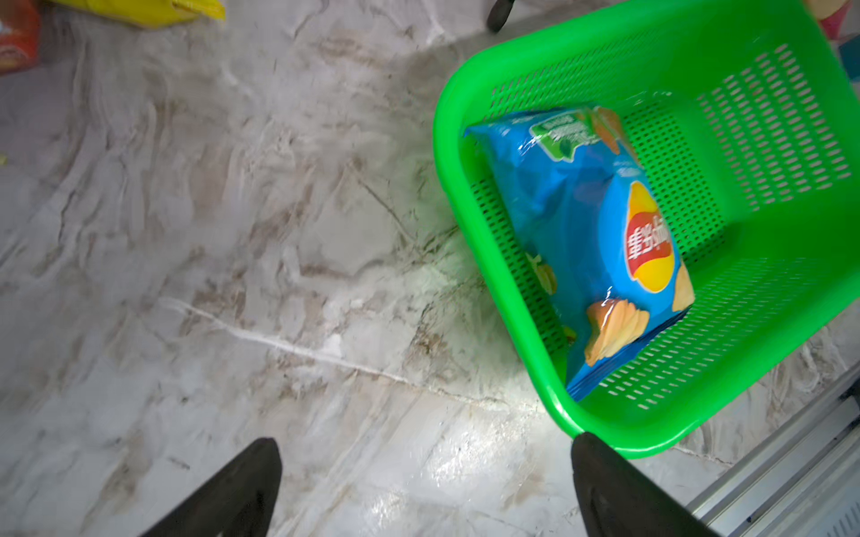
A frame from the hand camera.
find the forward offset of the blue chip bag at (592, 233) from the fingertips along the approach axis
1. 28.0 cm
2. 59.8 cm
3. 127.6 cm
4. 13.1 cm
4. 13.1 cm

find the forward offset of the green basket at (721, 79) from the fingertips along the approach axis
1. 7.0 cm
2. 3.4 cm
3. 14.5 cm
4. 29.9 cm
4. 29.9 cm

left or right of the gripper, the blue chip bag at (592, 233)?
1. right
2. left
1. right

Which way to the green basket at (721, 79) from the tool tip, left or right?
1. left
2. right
2. right

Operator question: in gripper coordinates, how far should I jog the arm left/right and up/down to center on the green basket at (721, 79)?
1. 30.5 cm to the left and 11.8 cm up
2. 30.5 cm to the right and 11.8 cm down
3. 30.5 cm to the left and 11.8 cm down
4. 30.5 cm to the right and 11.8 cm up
4. 30.5 cm to the right and 11.8 cm up

